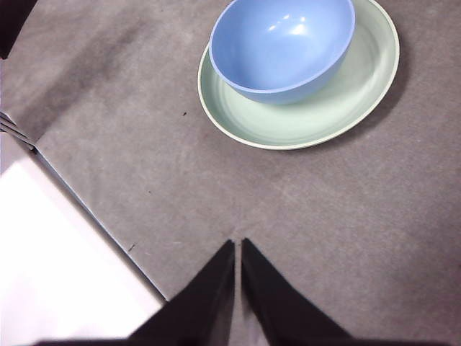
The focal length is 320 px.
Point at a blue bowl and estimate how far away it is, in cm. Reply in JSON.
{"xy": [277, 50], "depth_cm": 35.5}
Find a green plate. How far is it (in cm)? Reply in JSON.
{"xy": [307, 122], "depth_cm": 32.1}
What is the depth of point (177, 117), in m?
0.378
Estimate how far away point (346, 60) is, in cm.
33.0
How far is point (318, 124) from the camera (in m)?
0.314
